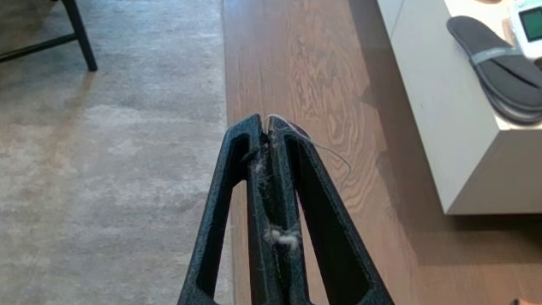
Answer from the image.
Input: Find the distance between the surface at column 156, row 36 and the camera. A rough figure will do.
Output: 1.7 m
Input: How far does the surface at column 147, row 116 sit from the surface at column 8, row 46? A rough figure will do.
Output: 0.5 m
Input: Depth comparison between the surface at column 128, row 165 and the surface at column 62, row 23: which is farther?
Output: the surface at column 62, row 23
Input: Work out how far the surface at column 445, row 84 is from the camera's viewpoint. A rough figure will do.
Output: 1.3 m
Input: What depth would a depth sensor at the camera report for the surface at column 147, row 116? A rough figure will do.
Output: 1.5 m
